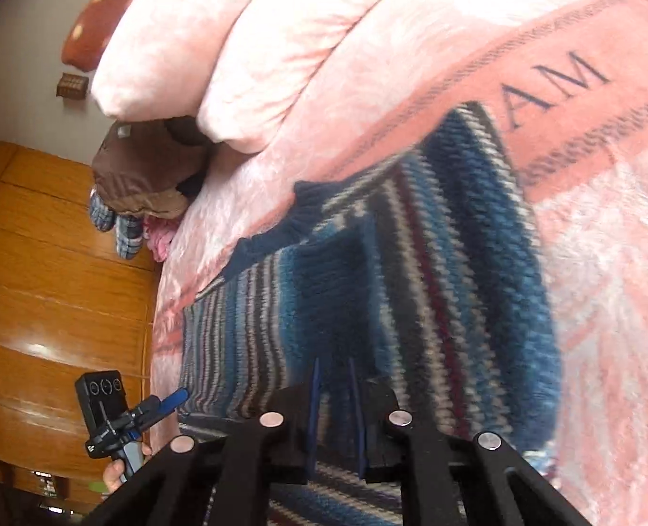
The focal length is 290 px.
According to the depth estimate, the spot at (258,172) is 405 mm from the camera.
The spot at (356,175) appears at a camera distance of 218 mm.
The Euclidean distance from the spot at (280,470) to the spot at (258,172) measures 400 mm.
